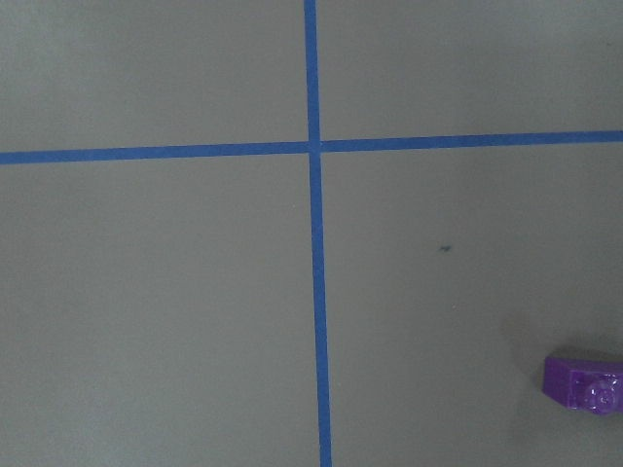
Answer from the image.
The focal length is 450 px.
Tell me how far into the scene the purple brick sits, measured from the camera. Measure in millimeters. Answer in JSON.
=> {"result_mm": 345}
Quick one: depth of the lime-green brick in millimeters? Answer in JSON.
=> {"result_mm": null}
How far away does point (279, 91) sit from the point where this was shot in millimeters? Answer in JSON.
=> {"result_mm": 381}
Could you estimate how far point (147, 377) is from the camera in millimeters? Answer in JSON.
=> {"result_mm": 381}
